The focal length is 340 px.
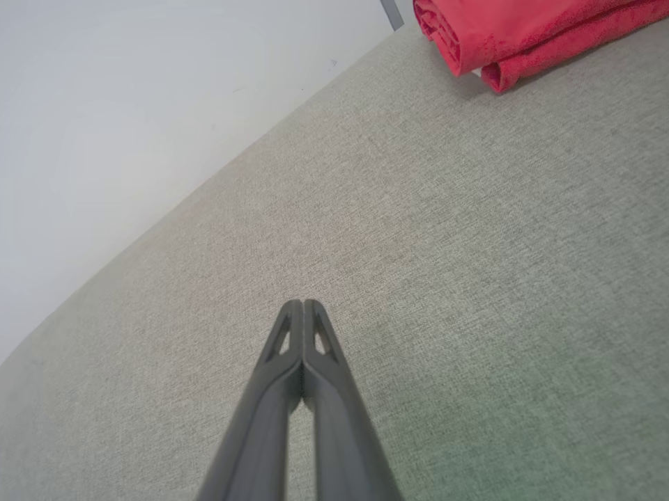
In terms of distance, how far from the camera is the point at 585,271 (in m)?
0.135

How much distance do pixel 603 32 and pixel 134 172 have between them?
630mm

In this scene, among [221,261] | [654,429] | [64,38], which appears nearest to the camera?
[654,429]

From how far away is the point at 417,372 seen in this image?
0.145 metres

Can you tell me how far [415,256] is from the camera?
174mm

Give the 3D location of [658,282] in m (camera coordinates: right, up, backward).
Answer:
(0.107, -0.011, -0.122)

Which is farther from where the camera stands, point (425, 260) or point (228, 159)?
point (228, 159)

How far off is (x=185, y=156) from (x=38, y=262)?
15.16 inches

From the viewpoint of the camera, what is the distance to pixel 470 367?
13.7 centimetres

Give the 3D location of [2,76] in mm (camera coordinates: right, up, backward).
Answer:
(-473, 251, -430)

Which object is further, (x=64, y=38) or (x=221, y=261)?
(x=64, y=38)

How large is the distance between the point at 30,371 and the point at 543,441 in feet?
1.659

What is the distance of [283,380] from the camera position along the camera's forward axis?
0.075 m

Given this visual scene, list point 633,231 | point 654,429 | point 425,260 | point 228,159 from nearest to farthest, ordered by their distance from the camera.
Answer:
point 654,429 < point 633,231 < point 425,260 < point 228,159

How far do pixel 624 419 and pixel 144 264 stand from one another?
1.207 feet

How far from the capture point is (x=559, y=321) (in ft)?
0.428

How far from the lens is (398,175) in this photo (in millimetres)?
210

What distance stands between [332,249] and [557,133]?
125 millimetres

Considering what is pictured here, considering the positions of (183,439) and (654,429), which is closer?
(654,429)

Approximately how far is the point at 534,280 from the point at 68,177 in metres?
0.694

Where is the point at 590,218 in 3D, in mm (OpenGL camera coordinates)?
(100, 12, -144)

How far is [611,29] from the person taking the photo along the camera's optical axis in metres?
0.183

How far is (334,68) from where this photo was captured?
566mm
